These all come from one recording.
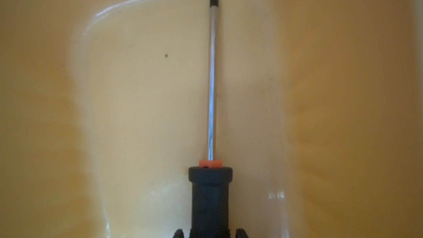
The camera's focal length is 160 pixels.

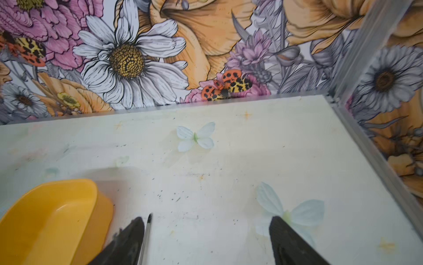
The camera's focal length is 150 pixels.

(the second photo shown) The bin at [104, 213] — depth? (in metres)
0.250
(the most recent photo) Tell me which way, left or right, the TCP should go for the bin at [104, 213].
left
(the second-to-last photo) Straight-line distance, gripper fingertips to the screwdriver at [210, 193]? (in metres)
0.027
